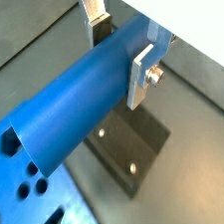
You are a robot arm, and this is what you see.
Can you tell how much farther the camera is from pixel x=50, y=63 than from pixel x=11, y=164?
1. 7.1 cm 2. 14.0 cm
2
Now determine: the fixture located at x=132, y=148 or pixel x=60, y=81, which is farther from the camera?
1. the fixture located at x=132, y=148 2. pixel x=60, y=81
1
Which lies at a shorter distance from the camera: pixel x=138, y=41 or pixel x=36, y=128?
1. pixel x=36, y=128 2. pixel x=138, y=41
1
Pixel x=114, y=20 or pixel x=166, y=211, which one's closer?
1. pixel x=166, y=211 2. pixel x=114, y=20
1
Pixel x=166, y=211 and the fixture located at x=132, y=148: distance?
1. 9.4 cm 2. 20.4 cm
1
